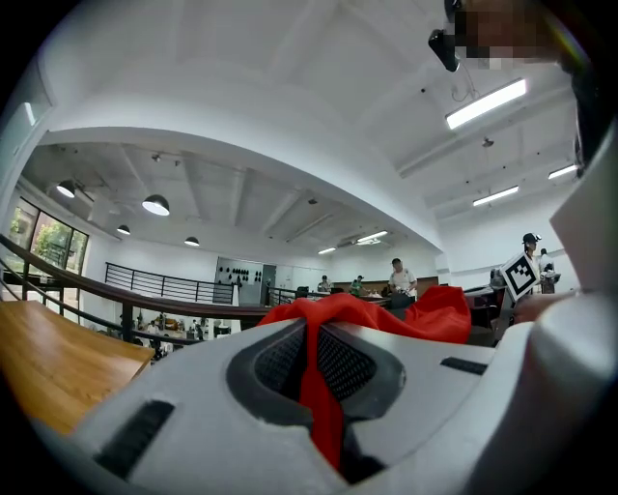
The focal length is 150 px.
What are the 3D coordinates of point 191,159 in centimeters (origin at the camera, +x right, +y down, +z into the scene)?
(-269.1, -201.0, 251.0)

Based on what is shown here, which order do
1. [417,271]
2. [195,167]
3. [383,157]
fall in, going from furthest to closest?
[417,271], [195,167], [383,157]

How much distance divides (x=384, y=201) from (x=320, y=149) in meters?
1.269

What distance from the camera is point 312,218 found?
5.464 metres

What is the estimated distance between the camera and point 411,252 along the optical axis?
4793 millimetres

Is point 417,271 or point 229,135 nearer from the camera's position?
point 229,135

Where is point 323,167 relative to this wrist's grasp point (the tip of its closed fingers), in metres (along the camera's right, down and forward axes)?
(0.163, -0.931, 1.395)

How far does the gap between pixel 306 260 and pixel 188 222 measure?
5184mm

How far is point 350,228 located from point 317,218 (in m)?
1.422

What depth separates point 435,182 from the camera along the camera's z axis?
2856 mm

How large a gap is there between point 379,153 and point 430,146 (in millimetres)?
1133

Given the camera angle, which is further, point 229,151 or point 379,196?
point 379,196

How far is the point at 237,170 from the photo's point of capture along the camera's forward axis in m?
3.214

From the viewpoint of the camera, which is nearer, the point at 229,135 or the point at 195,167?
the point at 229,135

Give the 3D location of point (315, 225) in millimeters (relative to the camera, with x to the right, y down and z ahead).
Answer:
(257, -794, 5580)

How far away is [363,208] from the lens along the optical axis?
1.914 meters

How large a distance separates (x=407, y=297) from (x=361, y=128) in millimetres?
2841

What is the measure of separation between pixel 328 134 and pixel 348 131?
2.026 ft

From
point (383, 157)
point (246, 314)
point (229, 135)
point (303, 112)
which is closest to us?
point (246, 314)

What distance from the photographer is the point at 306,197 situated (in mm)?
4187

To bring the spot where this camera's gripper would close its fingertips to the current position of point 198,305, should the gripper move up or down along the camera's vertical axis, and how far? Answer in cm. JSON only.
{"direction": "down", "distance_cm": 30.6}

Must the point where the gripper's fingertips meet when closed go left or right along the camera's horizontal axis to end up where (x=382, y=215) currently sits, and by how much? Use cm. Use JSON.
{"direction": "right", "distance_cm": 111.6}

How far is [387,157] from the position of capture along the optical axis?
2.619 metres

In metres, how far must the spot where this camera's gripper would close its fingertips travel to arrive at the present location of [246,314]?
0.928

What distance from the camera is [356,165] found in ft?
6.348

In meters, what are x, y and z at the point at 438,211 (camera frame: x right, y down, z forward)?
(4.222, -1.135, 3.721)

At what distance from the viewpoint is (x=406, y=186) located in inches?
113.93
